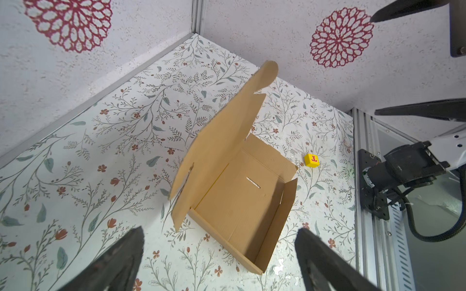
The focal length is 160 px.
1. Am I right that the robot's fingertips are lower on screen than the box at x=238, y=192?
Yes.
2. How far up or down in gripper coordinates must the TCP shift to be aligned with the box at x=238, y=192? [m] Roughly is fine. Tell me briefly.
It's 0.17 meters down.
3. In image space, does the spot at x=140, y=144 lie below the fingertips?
No.
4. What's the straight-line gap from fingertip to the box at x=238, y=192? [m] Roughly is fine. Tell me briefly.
Distance is 0.28 meters.
